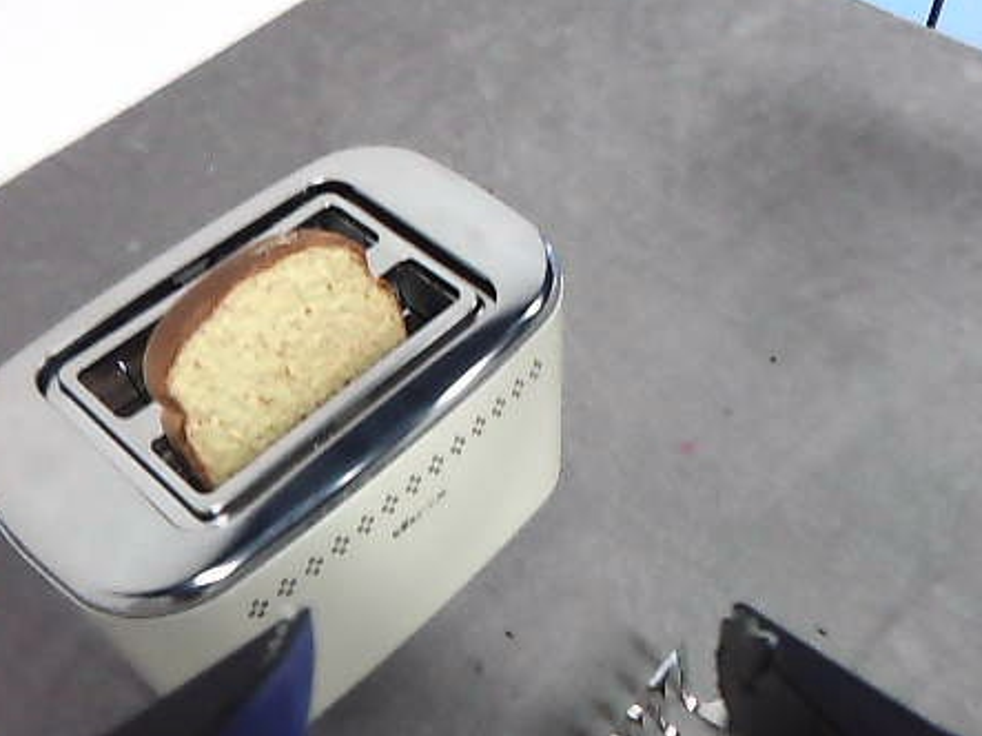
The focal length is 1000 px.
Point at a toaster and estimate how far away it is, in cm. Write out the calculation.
Position in the image: (362, 519)
Edge pixels: (81, 608), (528, 224)
Size in the image = sqrt((528 - 81)**2 + (608 - 224)**2) = 589 px
True size ~ 24.7 cm
Depth = focal length * true size / size in the image = 1000 * 24.7 / 589 = 41.9 cm
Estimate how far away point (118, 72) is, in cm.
79.3
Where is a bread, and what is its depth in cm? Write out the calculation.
Position in the image: (289, 320)
Edge pixels: (163, 419), (364, 259)
Size in the image = sqrt((364 - 163)**2 + (419 - 259)**2) = 257 px
True size ~ 10.0 cm
Depth = focal length * true size / size in the image = 1000 * 10.0 / 257 = 38.9 cm
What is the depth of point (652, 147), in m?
0.76
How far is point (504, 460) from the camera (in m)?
0.48
